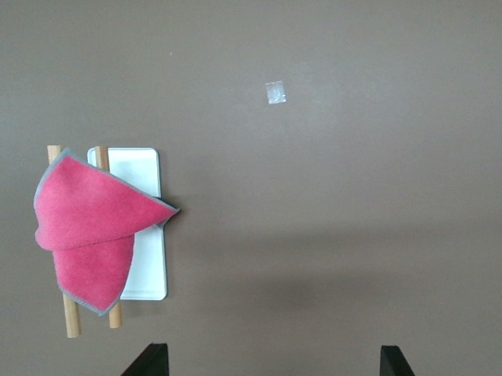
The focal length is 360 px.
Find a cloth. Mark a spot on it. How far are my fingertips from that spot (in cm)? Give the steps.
Where the fingertips would meet: at (276, 351), depth ≈ 16.4 cm
Cloth: at (91, 212), depth ≈ 43.0 cm
Ahead = object depth − fingertip depth = 43.0 − 16.4 = 26.6 cm
Right of the fingertips ≈ -24.0 cm
Down from the fingertips ≈ -6.6 cm
Total distance = √(ahead² + right² + down²) = √(26.6² + (-24.0)² + (-6.6)²) = 36.4 cm
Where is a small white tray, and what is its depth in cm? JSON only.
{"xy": [134, 165], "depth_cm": 54.0}
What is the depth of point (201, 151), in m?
0.537
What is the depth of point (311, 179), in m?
0.540
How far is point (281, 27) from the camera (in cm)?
50.5
